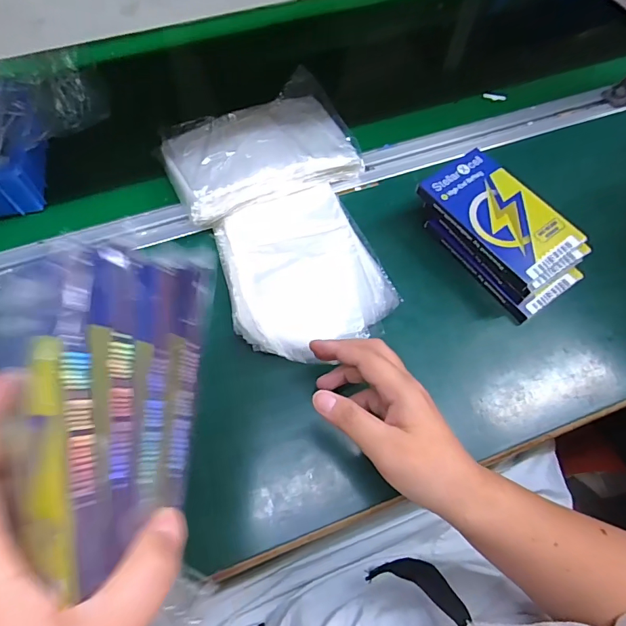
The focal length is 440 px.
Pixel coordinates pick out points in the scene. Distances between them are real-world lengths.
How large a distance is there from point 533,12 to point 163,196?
63.9 cm

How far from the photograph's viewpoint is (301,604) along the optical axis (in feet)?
1.190

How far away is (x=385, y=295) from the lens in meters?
0.398

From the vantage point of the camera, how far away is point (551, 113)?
54.2 cm

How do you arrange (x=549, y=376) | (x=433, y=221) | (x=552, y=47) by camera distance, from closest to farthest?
(x=549, y=376), (x=433, y=221), (x=552, y=47)

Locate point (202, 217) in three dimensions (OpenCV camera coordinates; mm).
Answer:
(-104, -90, 414)

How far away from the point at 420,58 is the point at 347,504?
887 mm

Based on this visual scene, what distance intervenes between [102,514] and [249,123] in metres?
0.403

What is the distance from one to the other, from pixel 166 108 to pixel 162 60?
0.268ft

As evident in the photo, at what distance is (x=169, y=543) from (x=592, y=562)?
26.8 centimetres

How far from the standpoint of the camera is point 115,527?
0.168 m

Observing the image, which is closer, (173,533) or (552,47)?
(173,533)

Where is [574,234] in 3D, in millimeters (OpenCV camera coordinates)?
(232, -69, 389)

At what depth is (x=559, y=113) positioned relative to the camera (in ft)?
1.790

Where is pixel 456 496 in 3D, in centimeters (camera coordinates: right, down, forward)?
(8.9, 11.4, 27.4)

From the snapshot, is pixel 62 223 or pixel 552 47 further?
pixel 552 47

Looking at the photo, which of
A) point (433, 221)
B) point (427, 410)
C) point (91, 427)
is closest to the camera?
point (91, 427)

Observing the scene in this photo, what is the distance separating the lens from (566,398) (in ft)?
1.237

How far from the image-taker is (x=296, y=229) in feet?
1.426

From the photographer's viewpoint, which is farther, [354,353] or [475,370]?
[475,370]

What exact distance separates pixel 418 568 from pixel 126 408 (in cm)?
26.8

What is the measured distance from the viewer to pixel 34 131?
1.292 ft

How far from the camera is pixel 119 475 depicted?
17.2 cm
